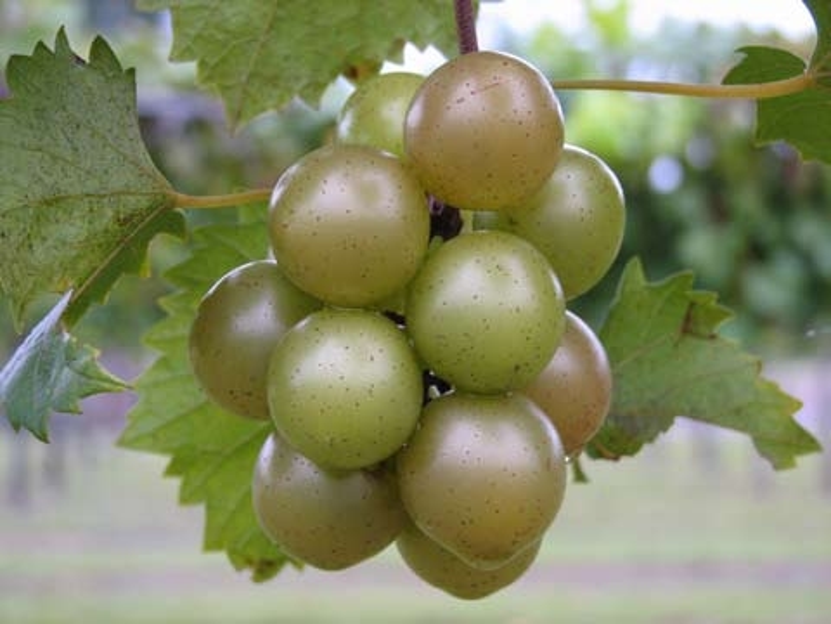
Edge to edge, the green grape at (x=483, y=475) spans 2.7 cm.
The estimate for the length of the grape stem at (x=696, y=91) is 4.5 cm.
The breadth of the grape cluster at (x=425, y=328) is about 6.3 cm.
